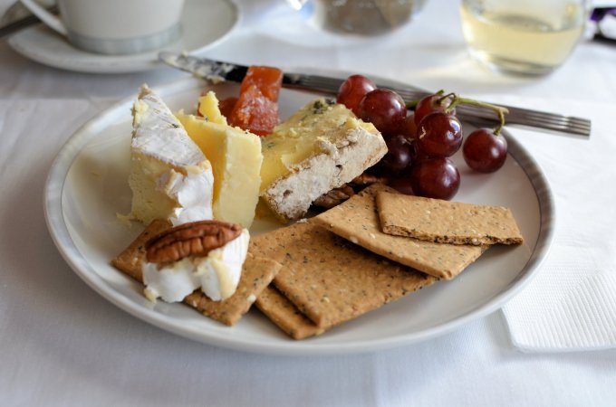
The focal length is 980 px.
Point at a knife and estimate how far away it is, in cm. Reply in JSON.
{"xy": [405, 91], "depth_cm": 46.9}
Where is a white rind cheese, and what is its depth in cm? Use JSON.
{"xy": [167, 166], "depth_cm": 36.5}
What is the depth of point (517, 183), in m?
0.42
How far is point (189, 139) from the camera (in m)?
0.38
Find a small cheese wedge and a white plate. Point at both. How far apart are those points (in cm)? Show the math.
Small cheese wedge: at (229, 166), depth ≈ 37.5 cm
White plate: at (389, 325), depth ≈ 34.3 cm
Offset across the image ≈ 8.1 cm
Depth offset = 37.5 − 34.3 = 3.2 cm
Distance = √(offset across the image² + depth offset²) = √(8.1² + 3.2²) = 8.7 cm
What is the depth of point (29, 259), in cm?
38.0
